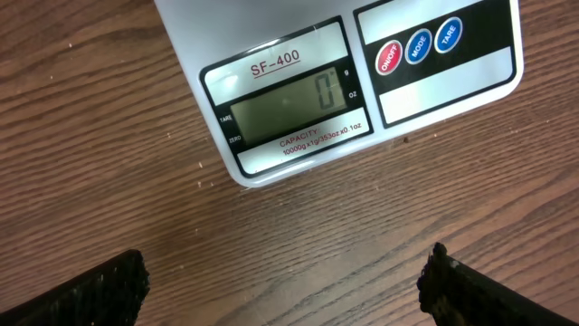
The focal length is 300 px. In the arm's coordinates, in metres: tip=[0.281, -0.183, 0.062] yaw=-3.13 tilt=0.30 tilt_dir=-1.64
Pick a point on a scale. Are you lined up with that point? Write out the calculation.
Scale: pixel (322, 76)
Going straight down, the gripper lands at: (286, 204)
Error right in the image ≈ 0.016 m
Error up in the image ≈ 0.067 m
Image right, in the arm's axes = (cos(yaw), sin(yaw)) = (cos(-3.13), sin(-3.13)) = (-1.000, -0.012)
Image up, in the arm's axes = (-sin(yaw), cos(yaw)) = (0.012, -1.000)
Move = error right * image right + error up * image up = 0.016 * (-1.000, -0.012) + 0.067 * (0.012, -1.000) = (-0.015, -0.067) m
Target = tip + move = (0.281, -0.183) + (-0.015, -0.067) = (0.266, -0.250) m
Length of the move = sqrt((-0.015)^2 + (-0.067)^2) = 0.069 m
Lined up (within 0.02 m)? 0.069 >= 0.02, so no
